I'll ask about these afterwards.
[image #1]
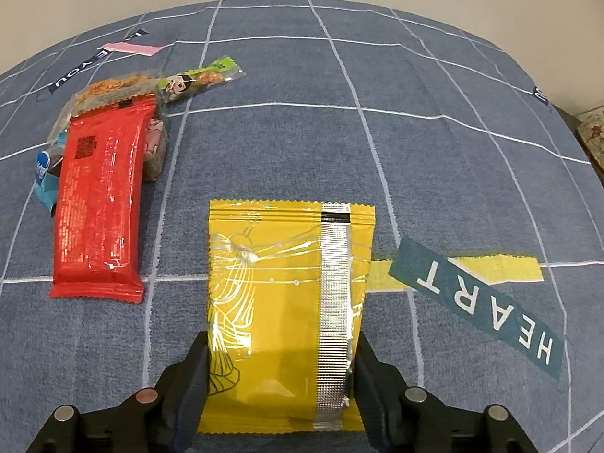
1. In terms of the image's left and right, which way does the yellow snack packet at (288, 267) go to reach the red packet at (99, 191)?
Left.
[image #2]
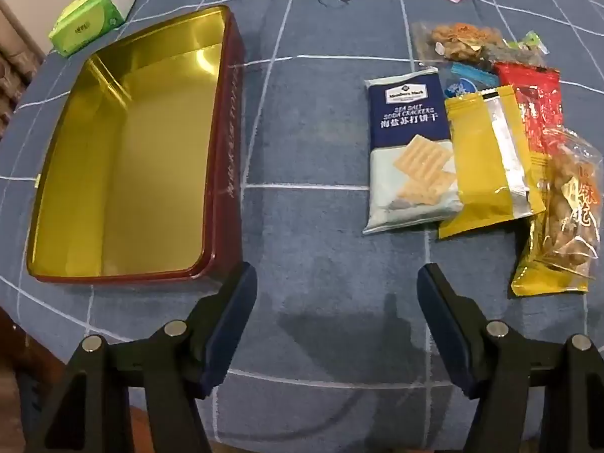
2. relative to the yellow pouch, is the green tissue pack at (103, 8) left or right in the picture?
Left.
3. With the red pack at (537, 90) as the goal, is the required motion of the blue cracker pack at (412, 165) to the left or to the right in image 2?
Right.
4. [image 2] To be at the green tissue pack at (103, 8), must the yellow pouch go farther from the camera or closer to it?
Farther.
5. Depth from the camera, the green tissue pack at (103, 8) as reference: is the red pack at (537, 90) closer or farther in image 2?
Closer.
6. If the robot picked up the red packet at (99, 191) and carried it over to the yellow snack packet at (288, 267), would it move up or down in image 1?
Down.
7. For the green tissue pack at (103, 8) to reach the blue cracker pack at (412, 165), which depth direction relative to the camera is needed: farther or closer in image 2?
Closer.
